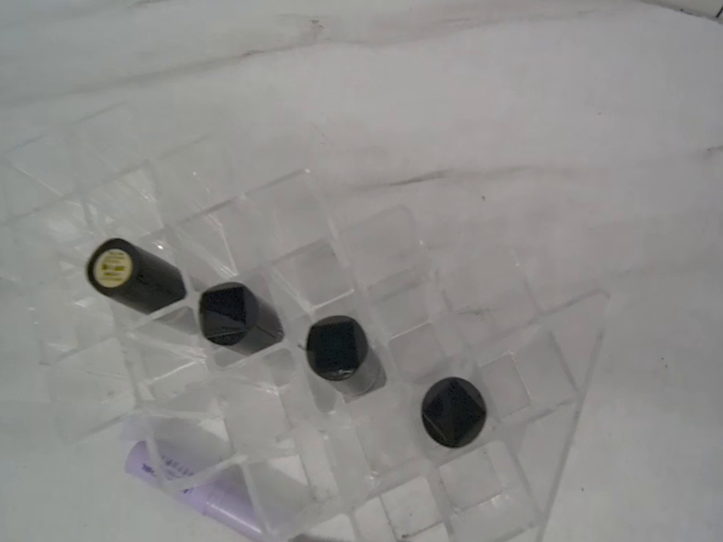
(1) Looking at this photo, is the spot at pixel (x=167, y=360) or the spot at pixel (x=12, y=39) farther from where the picture was taken?
Solution: spot at pixel (x=12, y=39)
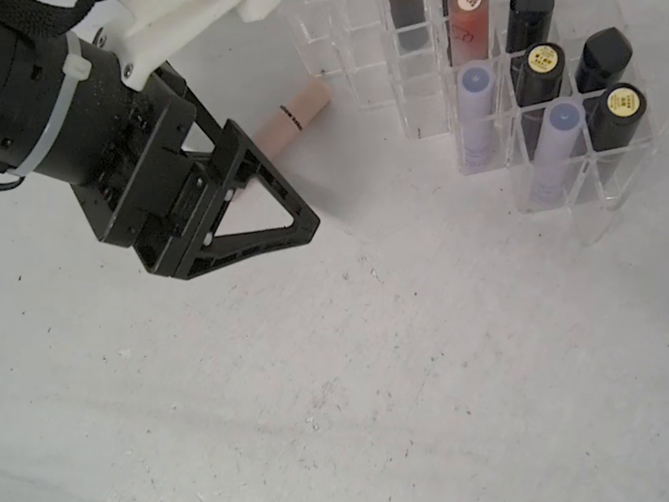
(2) Looking at this photo, is the spot at pixel (x=175, y=168) or the spot at pixel (x=235, y=285) farther from where the picture was taken?
Solution: spot at pixel (x=235, y=285)
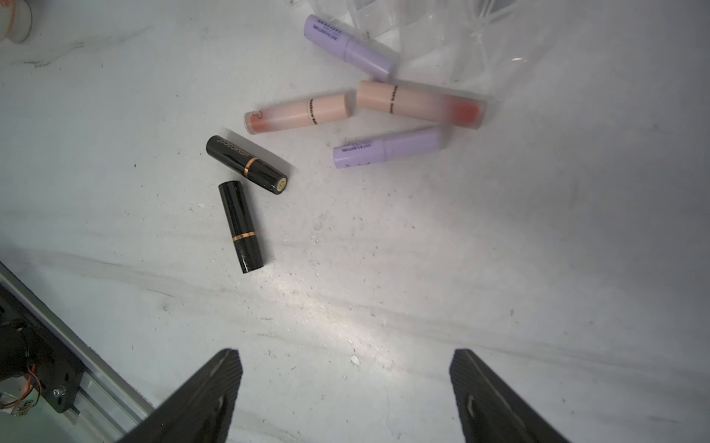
(3) Looking at this photo, is the spot at pixel (x=445, y=76) or the spot at pixel (x=481, y=384) farther from where the picture was taken?
Solution: spot at pixel (x=445, y=76)
